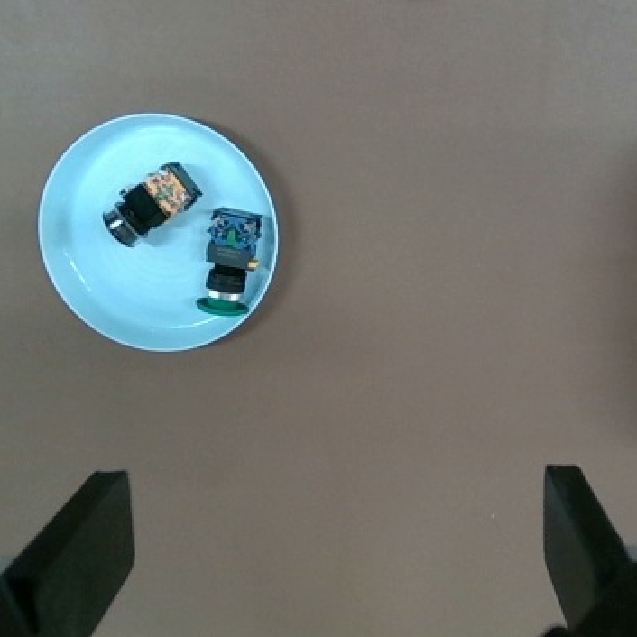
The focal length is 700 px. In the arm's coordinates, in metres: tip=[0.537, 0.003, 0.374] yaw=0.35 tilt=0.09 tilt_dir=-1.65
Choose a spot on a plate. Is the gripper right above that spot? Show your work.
Plate: pixel (91, 282)
Where the gripper would land: (392, 213)
Error right in the image ≈ -0.240 m
Error up in the image ≈ -0.051 m
Image right, in the arm's axes = (cos(yaw), sin(yaw)) = (cos(0.35), sin(0.35)) = (0.939, 0.343)
Image up, in the arm's axes = (-sin(yaw), cos(yaw)) = (-0.343, 0.939)
Move = error right * image right + error up * image up = -0.240 * (0.939, 0.343) + (-0.051) * (-0.343, 0.939) = (-0.208, -0.130) m
Target = tip + move = (0.537, 0.003) + (-0.208, -0.130) = (0.329, -0.127) m
Length of the move = sqrt((-0.208)^2 + (-0.130)^2) = 0.245 m
Lined up (within 0.02 m)? 0.245 >= 0.02, so no
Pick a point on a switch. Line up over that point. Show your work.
Switch: pixel (152, 201)
Where the gripper would land: (392, 213)
Error right in the image ≈ -0.177 m
Error up in the image ≈ 0.017 m
Image right, in the arm's axes = (cos(yaw), sin(yaw)) = (cos(0.35), sin(0.35)) = (0.939, 0.343)
Image up, in the arm's axes = (-sin(yaw), cos(yaw)) = (-0.343, 0.939)
Move = error right * image right + error up * image up = -0.177 * (0.939, 0.343) + 0.017 * (-0.343, 0.939) = (-0.172, -0.045) m
Target = tip + move = (0.537, 0.003) + (-0.172, -0.045) = (0.365, -0.042) m
Length of the move = sqrt((-0.172)^2 + (-0.045)^2) = 0.178 m
Lined up before moving (within 0.02 m)? 0.178 >= 0.02, so no
